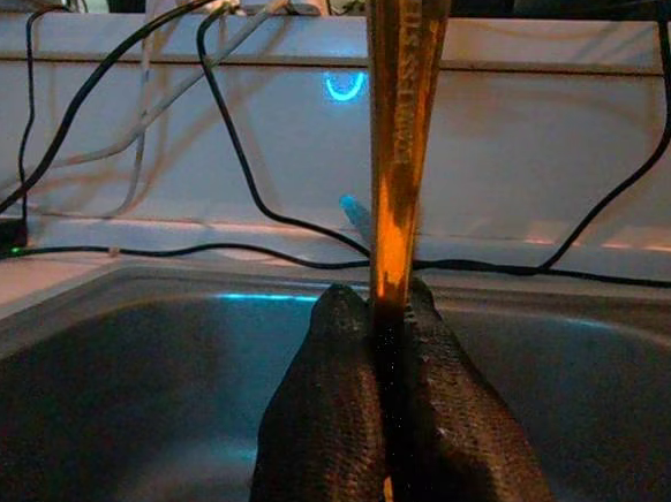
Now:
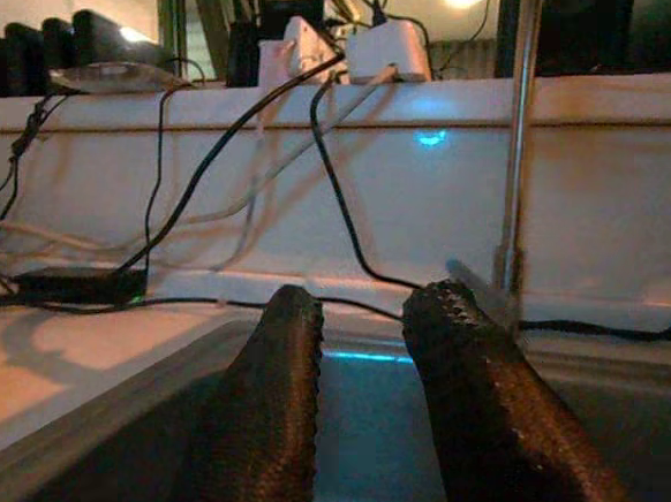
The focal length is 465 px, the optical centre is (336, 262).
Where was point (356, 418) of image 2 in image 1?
[257, 359]
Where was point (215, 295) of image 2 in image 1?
[106, 244]
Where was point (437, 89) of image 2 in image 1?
[333, 24]
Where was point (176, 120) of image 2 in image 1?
[49, 48]
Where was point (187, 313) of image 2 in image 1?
[73, 263]
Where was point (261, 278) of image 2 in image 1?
[155, 225]
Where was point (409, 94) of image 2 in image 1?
[305, 29]
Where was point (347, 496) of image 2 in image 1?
[250, 437]
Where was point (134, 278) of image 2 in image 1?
[9, 228]
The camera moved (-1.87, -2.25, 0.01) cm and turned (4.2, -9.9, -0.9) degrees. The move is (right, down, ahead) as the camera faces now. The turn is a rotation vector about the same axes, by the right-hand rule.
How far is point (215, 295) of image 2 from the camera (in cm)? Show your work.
Match in image 1: (106, 244)
Lens distortion: small
With the camera's turn undone = (106, 244) rotated by (-4.2, 9.9, 0.9) degrees = (199, 275)
Shift in y = 275 - 295 = -20 px
Pixels from centre = 275 - 262 = 13 px
Depth = (focal length * move down - pixels from centre * move ahead) / shift = (465 * (-2.25) - 13 * 0.01) / (-20) = (-1046.25 - 0.13) / (-20) = -1046.38 / (-20) = 52.3 cm
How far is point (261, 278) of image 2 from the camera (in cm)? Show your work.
Match in image 1: (155, 225)
Lens distortion: small
With the camera's turn undone = (155, 225) rotated by (-4.2, 9.9, 0.9) degrees = (243, 258)
Shift in y = 258 - 278 = -20 px
Pixels from centre = 258 - 262 = -4 px
Depth = (focal length * move down - pixels from centre * move ahead) / shift = (465 * (-2.25) - (-4) * 0.01) / (-20) = (-1046.25 - (-0.04)) / (-20) = -1046.21 / (-20) = 52.3 cm
